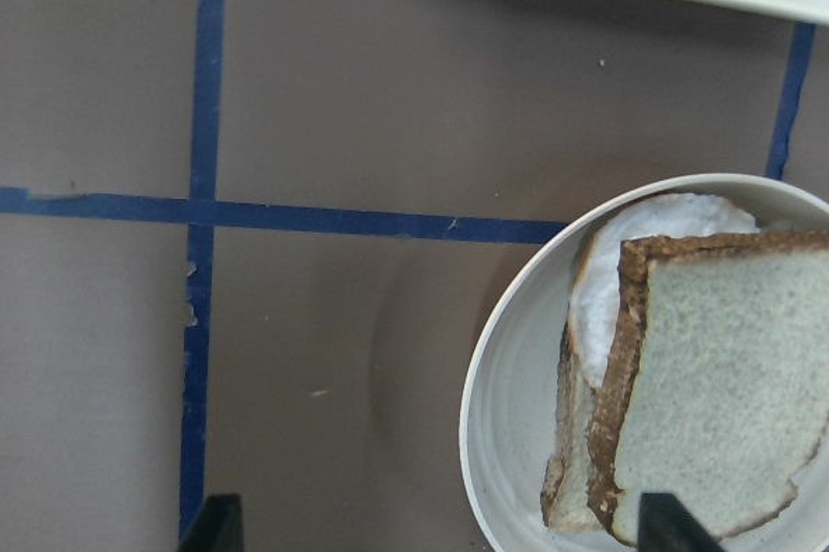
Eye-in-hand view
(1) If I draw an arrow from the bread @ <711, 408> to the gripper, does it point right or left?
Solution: Left.
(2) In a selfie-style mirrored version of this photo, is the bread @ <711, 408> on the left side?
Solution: Yes.
